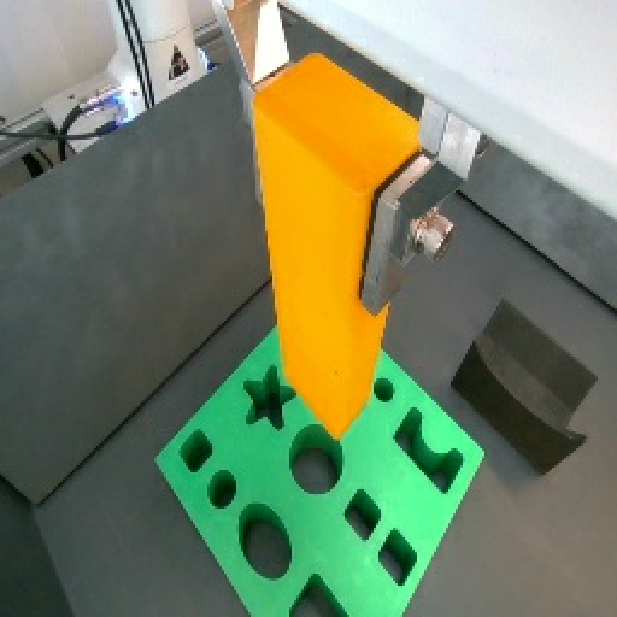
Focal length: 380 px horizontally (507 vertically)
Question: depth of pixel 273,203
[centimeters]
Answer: Approximately 15.4 cm.

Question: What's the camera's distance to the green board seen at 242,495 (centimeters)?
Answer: Somewhere near 35.4 cm.

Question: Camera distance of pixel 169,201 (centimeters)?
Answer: It's about 43.0 cm away.

